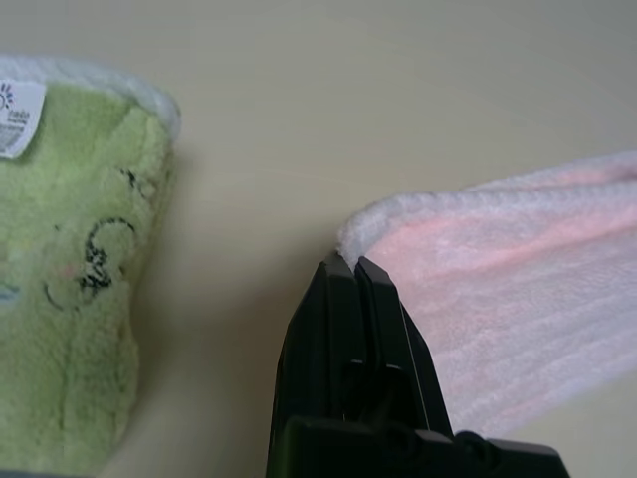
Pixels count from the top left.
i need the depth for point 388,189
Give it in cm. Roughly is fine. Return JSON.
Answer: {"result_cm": 20}
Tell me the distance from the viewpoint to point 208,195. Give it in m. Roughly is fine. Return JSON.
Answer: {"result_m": 0.19}
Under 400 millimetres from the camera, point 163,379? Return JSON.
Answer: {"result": true}
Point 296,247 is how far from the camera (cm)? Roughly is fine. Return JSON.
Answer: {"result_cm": 18}
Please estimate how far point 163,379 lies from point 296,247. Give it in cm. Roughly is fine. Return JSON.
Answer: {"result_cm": 8}
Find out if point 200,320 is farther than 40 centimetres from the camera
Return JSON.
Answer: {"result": false}
